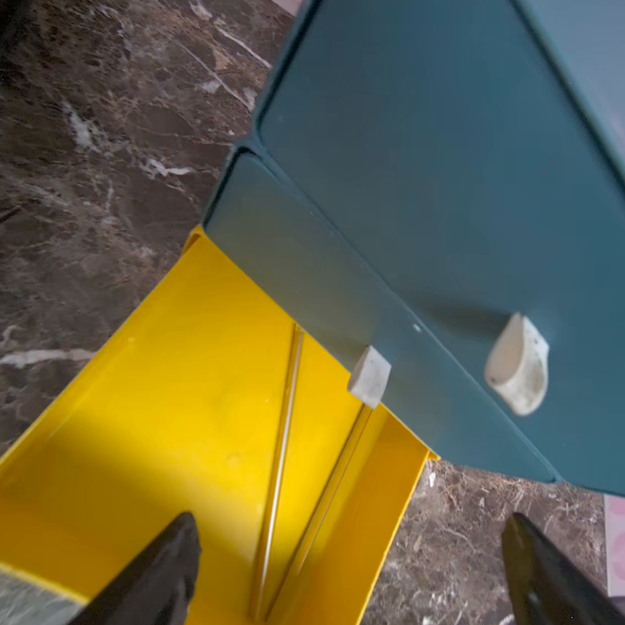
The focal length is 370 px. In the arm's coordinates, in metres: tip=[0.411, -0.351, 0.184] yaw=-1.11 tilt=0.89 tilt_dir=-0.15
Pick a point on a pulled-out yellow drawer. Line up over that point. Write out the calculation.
Pulled-out yellow drawer: pixel (151, 427)
Where the gripper would land: (191, 464)
Error right in the picture: about -0.023 m
Error up in the picture: about 0.021 m
Picture right, in the arm's axes = (cos(yaw), sin(yaw)) = (cos(-1.11), sin(-1.11)) = (0.445, -0.896)
Picture up, in the arm's axes = (-sin(yaw), cos(yaw)) = (0.896, 0.445)
Move = error right * picture right + error up * picture up = -0.023 * (0.445, -0.896) + 0.021 * (0.896, 0.445) = (0.009, 0.030) m
Goal = tip + move = (0.411, -0.351) + (0.009, 0.030) = (0.420, -0.321) m
Distance to move = sqrt(0.009^2 + 0.030^2) = 0.031 m
Lined up before moving (within 0.02 m)? 0.031 >= 0.02, so no
